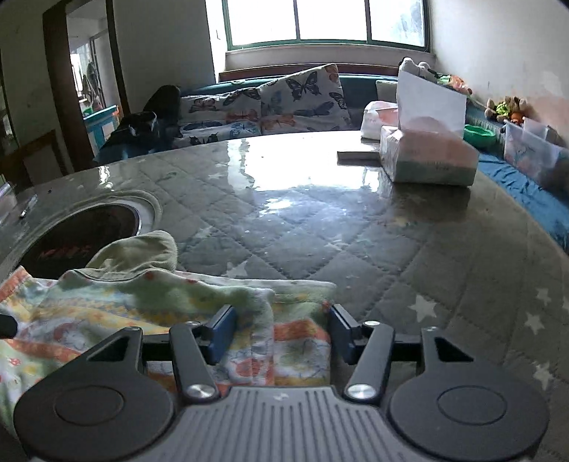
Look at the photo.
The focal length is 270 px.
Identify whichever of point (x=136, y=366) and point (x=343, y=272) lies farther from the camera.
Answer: Point (x=343, y=272)
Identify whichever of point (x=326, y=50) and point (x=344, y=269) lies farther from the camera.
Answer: Point (x=326, y=50)
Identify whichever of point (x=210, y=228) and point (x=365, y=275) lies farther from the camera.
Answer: Point (x=210, y=228)
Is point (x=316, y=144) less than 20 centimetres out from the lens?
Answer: No
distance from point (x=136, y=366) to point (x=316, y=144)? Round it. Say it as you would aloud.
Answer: Forty-six centimetres
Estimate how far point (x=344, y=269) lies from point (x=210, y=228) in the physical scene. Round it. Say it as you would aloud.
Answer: Fourteen centimetres
